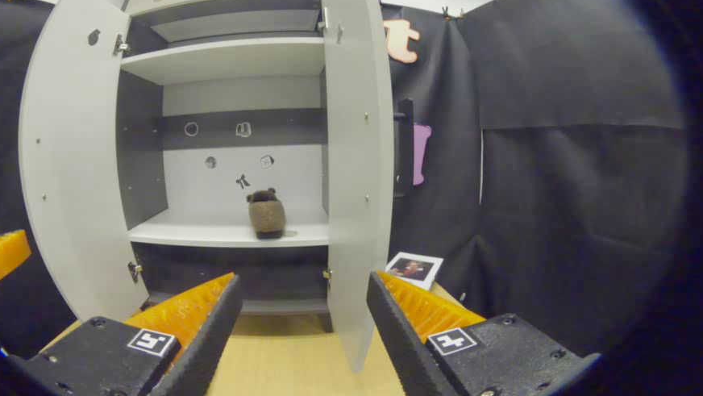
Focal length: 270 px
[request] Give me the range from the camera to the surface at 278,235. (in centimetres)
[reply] Looks like 51.1 cm.
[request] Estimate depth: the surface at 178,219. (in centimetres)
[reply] It's 56.0 cm away.
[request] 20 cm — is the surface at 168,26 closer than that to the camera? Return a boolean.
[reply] False
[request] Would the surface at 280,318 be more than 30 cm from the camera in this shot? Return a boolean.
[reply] True
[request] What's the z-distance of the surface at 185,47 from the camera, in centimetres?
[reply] Somewhere near 34.6 cm.
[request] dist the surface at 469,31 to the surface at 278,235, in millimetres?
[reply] I get 1402 mm.
